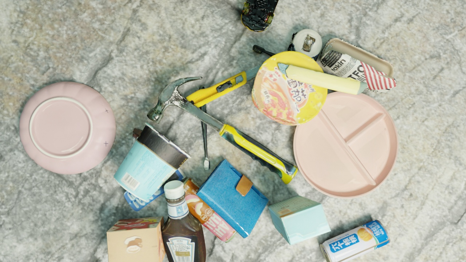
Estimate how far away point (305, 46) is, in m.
0.693
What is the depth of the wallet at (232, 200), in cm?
67.4
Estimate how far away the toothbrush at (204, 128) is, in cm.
70.4
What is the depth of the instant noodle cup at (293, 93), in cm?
66.7
